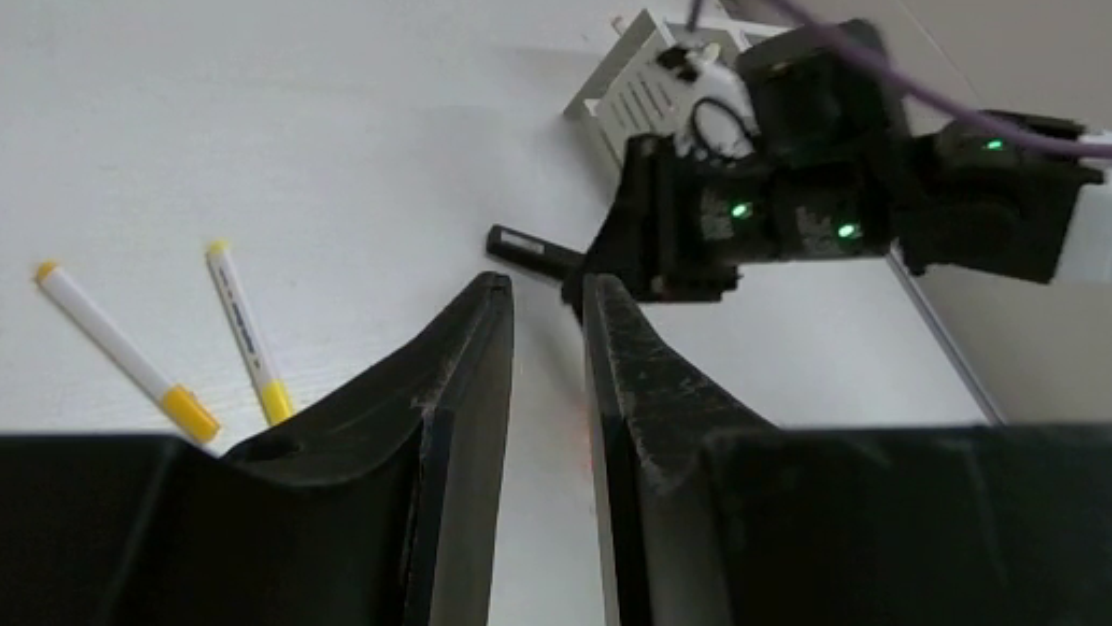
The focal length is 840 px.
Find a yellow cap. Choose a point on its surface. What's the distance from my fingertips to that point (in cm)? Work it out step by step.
Where the fingertips would meet: pixel (545, 289), depth: about 14.9 cm
Yellow cap: pixel (188, 411), depth: about 41.6 cm
Ahead = object depth - fingertip depth = 41.6 - 14.9 = 26.7 cm
Right of the fingertips: about -18.8 cm
Down from the fingertips: about 9.0 cm
Distance = sqrt(ahead^2 + right^2 + down^2) = sqrt(26.7^2 + (-18.8)^2 + 9.0^2) = 33.9 cm
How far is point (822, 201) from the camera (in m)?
0.427
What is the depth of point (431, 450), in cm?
7.5
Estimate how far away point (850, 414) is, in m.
0.694
